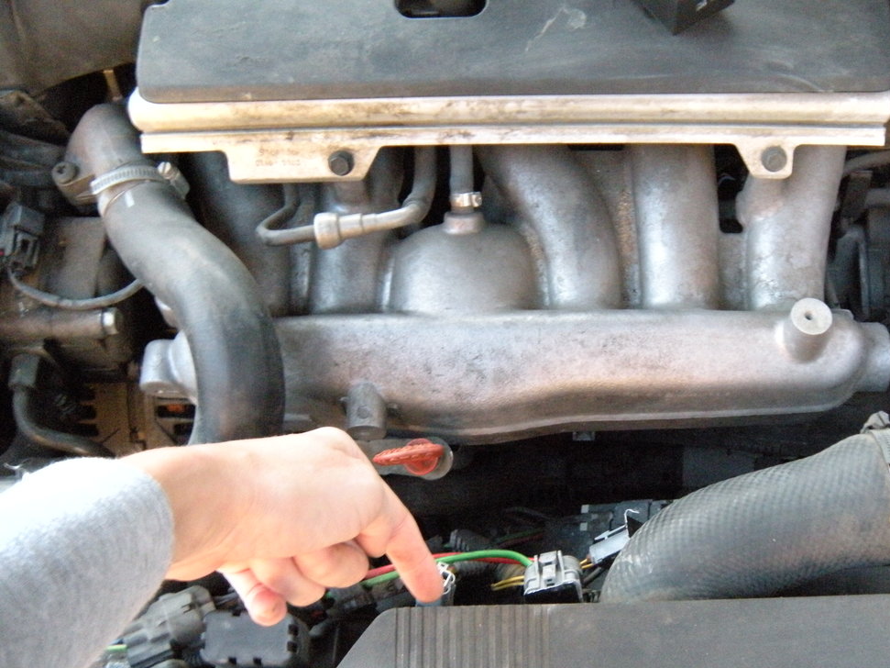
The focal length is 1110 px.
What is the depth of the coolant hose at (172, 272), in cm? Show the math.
Opposite edges: (93, 107), (260, 436)
True size ≈ 21.6 cm
Size in the image = sqrt((260 - 93)^2 + (436 - 107)^2) = 369 px
Depth = focal length * true size / size in the image = 1110 * 21.6 / 369 = 65.0 cm
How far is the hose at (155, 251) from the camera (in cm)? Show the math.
Opposite edges: (93, 107), (261, 436)
True size ≈ 21.6 cm
Size in the image = sqrt((261 - 93)^2 + (436 - 107)^2) = 369 px
Depth = focal length * true size / size in the image = 1110 * 21.6 / 369 = 65.0 cm
